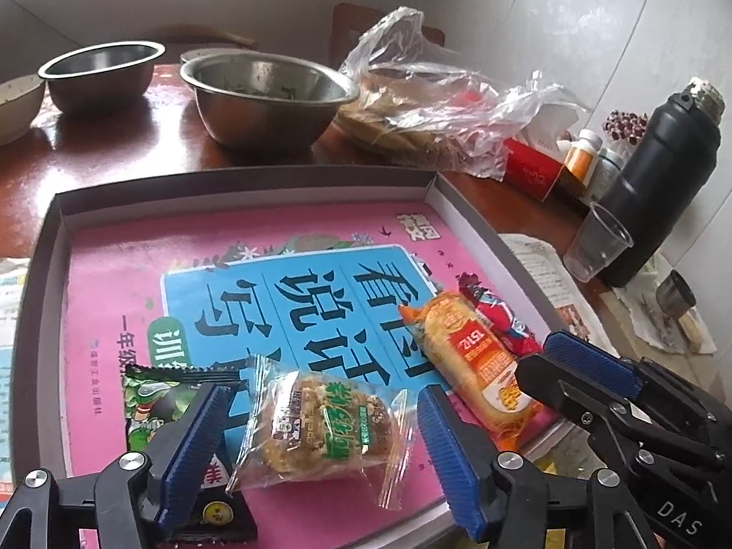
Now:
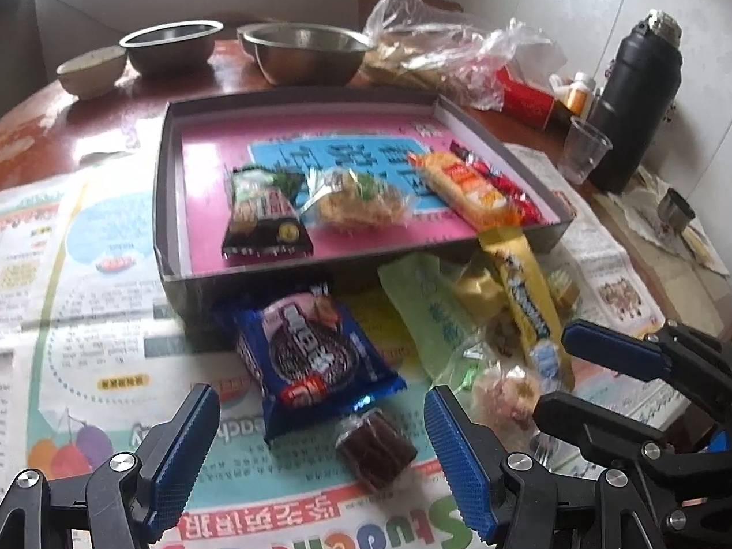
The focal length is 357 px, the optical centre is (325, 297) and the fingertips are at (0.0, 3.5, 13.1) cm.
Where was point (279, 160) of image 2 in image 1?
[205, 310]
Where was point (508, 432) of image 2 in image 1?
out of view
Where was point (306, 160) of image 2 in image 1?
[245, 310]
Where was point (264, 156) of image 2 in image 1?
[184, 300]
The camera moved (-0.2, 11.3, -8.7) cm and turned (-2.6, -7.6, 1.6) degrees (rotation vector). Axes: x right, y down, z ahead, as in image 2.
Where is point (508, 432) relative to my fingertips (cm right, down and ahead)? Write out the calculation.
Same point in image 1: out of view, so can't triangulate
Depth by eye: about 16.0 cm
Right of the camera: about 9.6 cm
Down from the camera: about 7.1 cm
Offset = (right, down, depth) - fingertips = (9.6, 7.1, 16.0) - (0.0, 3.5, 13.1) = (9.6, 3.6, 2.9) cm
Between the fingers? no
